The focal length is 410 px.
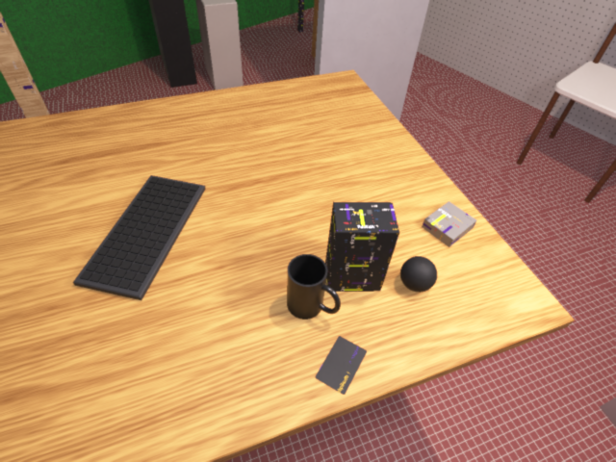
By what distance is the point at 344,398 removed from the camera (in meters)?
0.639

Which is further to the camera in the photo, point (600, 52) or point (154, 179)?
point (600, 52)

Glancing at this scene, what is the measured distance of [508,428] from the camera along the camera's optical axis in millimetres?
1345

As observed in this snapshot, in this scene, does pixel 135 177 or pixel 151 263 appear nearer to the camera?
pixel 151 263

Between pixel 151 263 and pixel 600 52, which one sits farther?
pixel 600 52

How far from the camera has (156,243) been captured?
31.50 inches

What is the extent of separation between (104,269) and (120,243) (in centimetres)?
6.3

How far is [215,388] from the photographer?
0.640 meters

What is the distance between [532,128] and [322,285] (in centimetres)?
237.3

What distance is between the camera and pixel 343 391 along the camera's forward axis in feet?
2.120

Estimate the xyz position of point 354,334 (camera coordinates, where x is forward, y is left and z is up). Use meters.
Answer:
(0.712, -0.080, -0.178)

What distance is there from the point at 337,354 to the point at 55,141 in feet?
2.830

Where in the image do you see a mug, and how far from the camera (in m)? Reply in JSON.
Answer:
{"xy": [308, 295], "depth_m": 0.669}

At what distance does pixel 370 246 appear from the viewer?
0.671 m

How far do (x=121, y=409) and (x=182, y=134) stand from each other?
0.683 meters

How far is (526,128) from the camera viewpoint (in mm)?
2495

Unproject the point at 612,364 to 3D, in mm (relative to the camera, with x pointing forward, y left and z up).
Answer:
(1511, -1114, -487)

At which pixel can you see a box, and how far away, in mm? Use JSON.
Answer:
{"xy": [360, 245], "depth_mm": 668}

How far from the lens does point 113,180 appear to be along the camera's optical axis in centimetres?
93.6

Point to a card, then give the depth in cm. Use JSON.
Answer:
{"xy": [341, 365], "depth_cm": 67.4}
